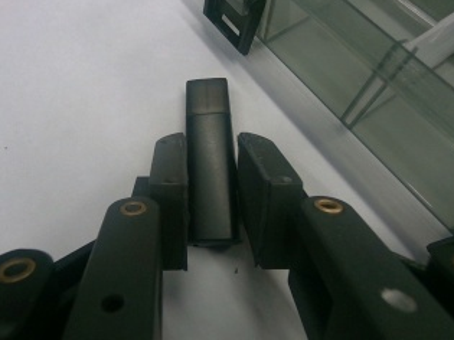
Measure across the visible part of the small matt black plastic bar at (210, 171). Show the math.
Real size ≈ 5.4 cm
Edge pixels: (207, 78), (214, 245)
Size in pixels = √((214 - 207)² + (245 - 78)²) = 167 px
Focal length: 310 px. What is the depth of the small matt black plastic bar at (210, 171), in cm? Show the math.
Depth = focal length × real size / size in pixels = 310 × 5.4 / 167 = 10.0 cm
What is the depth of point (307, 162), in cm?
11.1
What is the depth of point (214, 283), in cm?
9.8
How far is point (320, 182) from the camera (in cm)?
10.8
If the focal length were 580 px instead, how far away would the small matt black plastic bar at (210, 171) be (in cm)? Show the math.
Depth = focal length × real size / size in pixels = 580 × 5.4 / 167 = 18.8 cm
